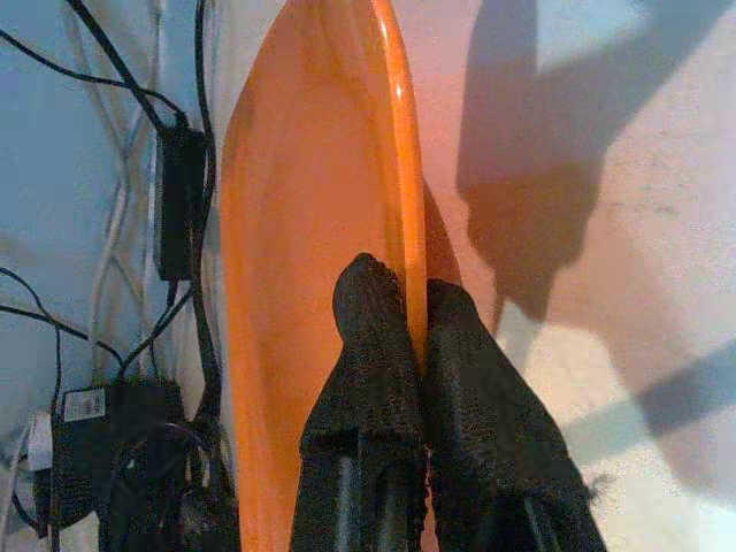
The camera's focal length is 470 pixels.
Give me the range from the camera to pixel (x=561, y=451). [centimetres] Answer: 6.2
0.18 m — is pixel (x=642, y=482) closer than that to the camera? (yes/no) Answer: Yes
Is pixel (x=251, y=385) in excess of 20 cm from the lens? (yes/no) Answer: Yes
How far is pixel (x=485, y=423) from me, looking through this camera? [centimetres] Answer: 6.2
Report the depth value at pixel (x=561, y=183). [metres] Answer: 0.103
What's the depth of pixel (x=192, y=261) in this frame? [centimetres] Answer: 36.4
